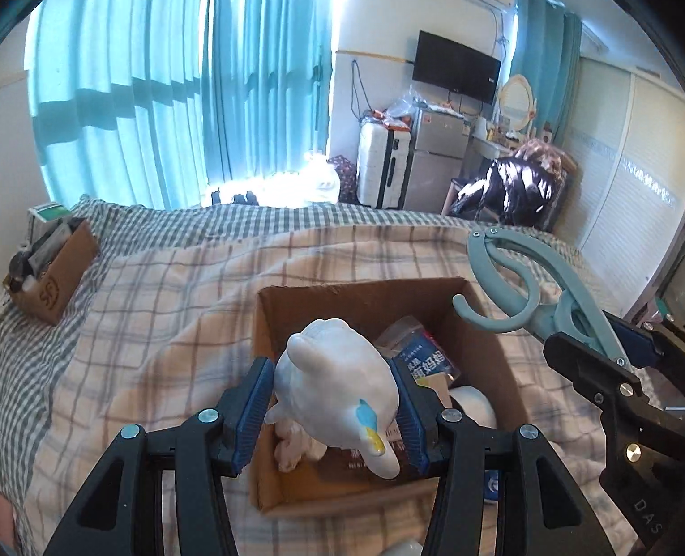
The spot at pixel [138, 358] lies at roughly 264 millimeters from the camera.
Measured from the camera, the closer of the spot at pixel [485, 91] and the spot at pixel [147, 356] is the spot at pixel [147, 356].
Between the spot at pixel [498, 234] and the spot at pixel [111, 183], the object deeper in the scene is the spot at pixel [111, 183].
The camera is separated from the spot at pixel [439, 136] by 1600 millimeters.
The spot at pixel [138, 358] lies at a distance from the spot at pixel [485, 91] of about 2520 millimeters.
The direct distance between the spot at pixel [439, 136] and the spot at pixel [498, 234] works out to 1811 millimeters.
The estimated depth of the spot at pixel [391, 148] from the camera is 1608 millimeters.
